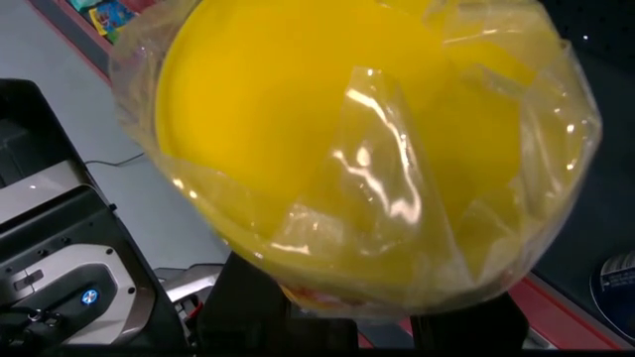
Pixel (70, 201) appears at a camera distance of 412 millimetres.
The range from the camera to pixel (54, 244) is 402 millimetres.
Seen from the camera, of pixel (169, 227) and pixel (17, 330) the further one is pixel (169, 227).
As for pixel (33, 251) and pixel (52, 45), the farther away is pixel (52, 45).
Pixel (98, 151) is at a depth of 1440 millimetres.
